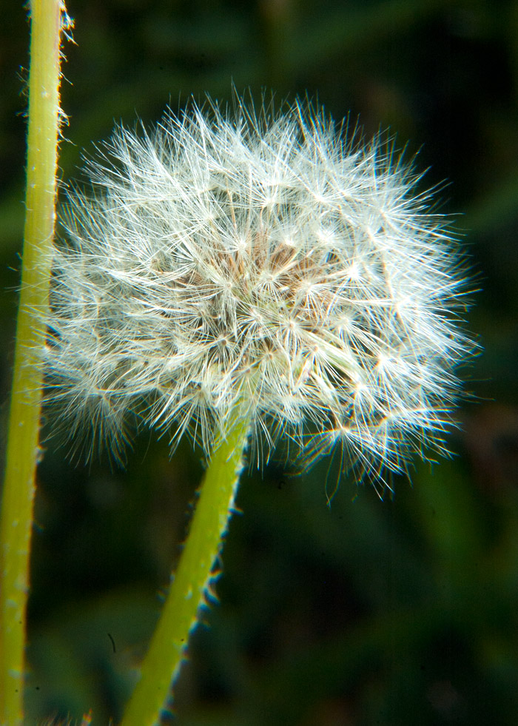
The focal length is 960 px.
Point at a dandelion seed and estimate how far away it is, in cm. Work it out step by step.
Location: (256, 291)
Opposite edges: (55, 258), (469, 341)
Apparent size = √((469 − 55)² + (341 − 258)²) = 422 px
Physical size ≈ 4.1 cm
Depth = focal length × physical size / apparent size = 960 × 4.1 / 422 = 9.3 cm
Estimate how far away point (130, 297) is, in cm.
9.0
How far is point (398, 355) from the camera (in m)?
0.094
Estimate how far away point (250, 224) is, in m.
0.091
